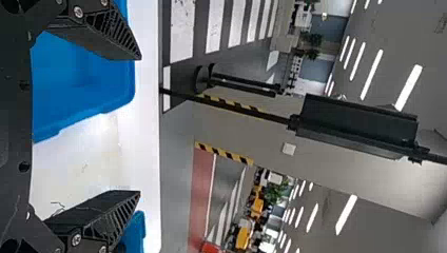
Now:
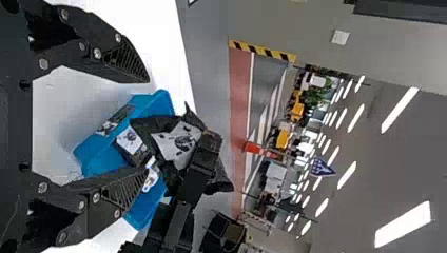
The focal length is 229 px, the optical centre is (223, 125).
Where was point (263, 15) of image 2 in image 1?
[225, 124]
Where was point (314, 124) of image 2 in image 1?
[274, 222]
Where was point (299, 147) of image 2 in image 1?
[261, 247]
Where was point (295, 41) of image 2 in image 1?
[253, 148]
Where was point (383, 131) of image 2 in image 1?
[337, 232]
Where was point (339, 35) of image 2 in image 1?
[288, 147]
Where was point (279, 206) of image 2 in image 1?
out of view
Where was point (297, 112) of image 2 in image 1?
[257, 208]
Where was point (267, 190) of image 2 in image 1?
out of view
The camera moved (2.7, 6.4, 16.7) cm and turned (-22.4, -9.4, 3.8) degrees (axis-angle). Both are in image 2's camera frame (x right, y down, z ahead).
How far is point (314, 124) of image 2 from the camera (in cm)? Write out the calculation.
Match in image 1: (274, 222)
Lens distortion: small
Without the rotation = (274, 222) rotated by (22.4, 9.4, -3.8) degrees = (313, 125)
Shift in x = 313 - 314 = -1 px, too small to triangulate
Depth ~ 1050.8 cm
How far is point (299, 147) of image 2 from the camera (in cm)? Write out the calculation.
Match in image 1: (261, 247)
Lens distortion: small
Without the rotation = (261, 247) rotated by (22.4, 9.4, -3.8) degrees = (299, 147)
Shift in x = 299 - 299 = 0 px, too small to triangulate
Depth ~ 991.9 cm
